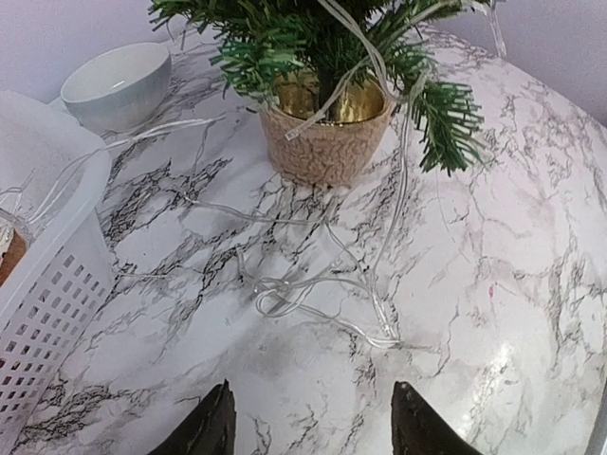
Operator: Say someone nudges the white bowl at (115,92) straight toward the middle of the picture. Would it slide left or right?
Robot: right
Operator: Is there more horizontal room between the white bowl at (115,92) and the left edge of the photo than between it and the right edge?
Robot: no
